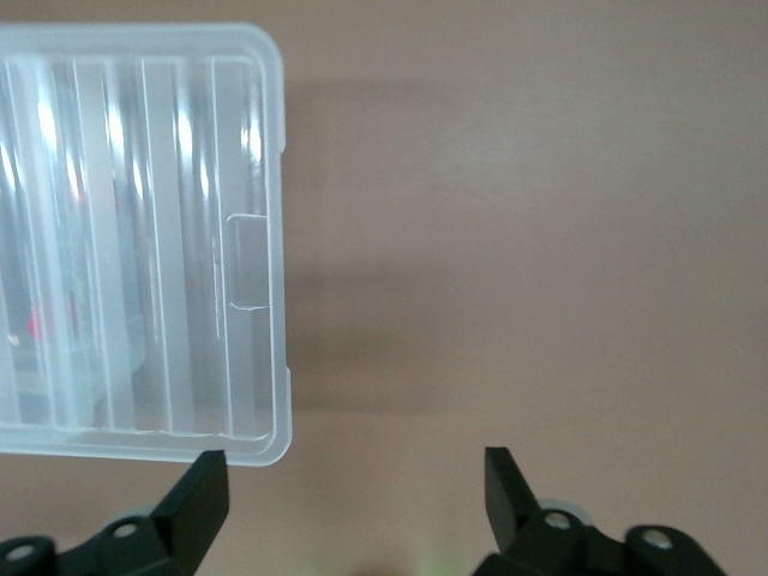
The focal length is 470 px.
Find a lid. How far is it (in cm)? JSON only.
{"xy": [172, 294], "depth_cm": 49.2}
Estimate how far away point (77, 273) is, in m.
0.488
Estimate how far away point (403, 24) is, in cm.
52.1
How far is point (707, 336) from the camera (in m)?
0.566
